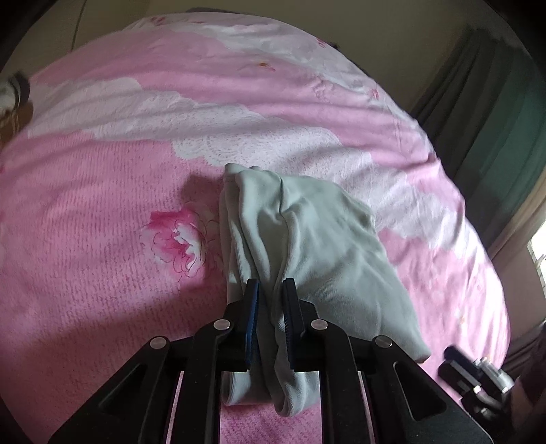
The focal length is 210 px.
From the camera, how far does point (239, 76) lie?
286 mm

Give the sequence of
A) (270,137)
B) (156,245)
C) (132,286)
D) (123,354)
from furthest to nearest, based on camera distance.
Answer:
1. (270,137)
2. (156,245)
3. (132,286)
4. (123,354)

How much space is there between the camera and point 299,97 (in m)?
0.316

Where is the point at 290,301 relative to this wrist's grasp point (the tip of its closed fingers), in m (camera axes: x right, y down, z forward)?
(0.010, -0.002, -0.037)

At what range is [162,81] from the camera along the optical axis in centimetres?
20.8

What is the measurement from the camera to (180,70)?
23.0 centimetres

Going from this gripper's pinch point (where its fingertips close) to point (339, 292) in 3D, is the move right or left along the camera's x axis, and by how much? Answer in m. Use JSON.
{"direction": "right", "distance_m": 0.044}

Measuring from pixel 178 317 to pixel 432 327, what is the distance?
285 mm

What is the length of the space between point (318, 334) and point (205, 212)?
12.0 cm

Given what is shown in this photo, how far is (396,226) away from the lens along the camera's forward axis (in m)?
0.267

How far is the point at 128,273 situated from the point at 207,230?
65 millimetres

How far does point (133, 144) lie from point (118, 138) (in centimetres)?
2.5

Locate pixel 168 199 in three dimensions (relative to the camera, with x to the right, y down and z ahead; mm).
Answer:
(-77, -24, 145)

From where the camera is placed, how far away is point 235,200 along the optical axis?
0.152m

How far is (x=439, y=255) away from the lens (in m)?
0.280

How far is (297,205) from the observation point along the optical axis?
0.167m

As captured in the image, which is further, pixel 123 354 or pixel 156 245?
pixel 156 245

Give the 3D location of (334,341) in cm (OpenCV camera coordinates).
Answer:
(2.3, 3.9, 6.5)

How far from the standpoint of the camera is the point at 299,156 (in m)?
0.231

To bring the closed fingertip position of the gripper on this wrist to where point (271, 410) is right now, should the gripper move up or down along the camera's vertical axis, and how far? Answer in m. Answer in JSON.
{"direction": "down", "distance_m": 0.071}

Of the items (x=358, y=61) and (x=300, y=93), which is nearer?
(x=300, y=93)

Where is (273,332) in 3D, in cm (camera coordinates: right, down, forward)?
(0.2, 5.7, 11.0)

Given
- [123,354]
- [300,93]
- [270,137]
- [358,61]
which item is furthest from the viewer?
[358,61]

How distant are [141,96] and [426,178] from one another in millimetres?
562

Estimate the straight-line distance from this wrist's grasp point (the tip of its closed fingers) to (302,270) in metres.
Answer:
0.024

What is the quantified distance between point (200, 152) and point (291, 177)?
0.085 m

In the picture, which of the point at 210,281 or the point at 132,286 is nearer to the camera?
the point at 132,286
